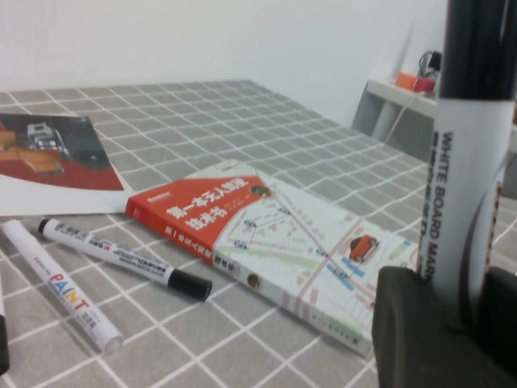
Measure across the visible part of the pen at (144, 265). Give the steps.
True span ~ 14.4 cm
Edges: (40, 223), (209, 292)
Apparent span = sqrt((209 - 40)**2 + (292 - 223)**2) = 183 px
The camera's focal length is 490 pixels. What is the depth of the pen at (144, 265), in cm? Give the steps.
Distance = focal length * true span / apparent span = 490 * 14.4 / 183 = 38.6 cm
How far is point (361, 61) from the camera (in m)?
1.23
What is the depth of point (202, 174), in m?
0.52
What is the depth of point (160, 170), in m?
0.54
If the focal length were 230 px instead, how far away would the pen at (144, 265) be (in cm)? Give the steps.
Distance = focal length * true span / apparent span = 230 * 14.4 / 183 = 18.1 cm
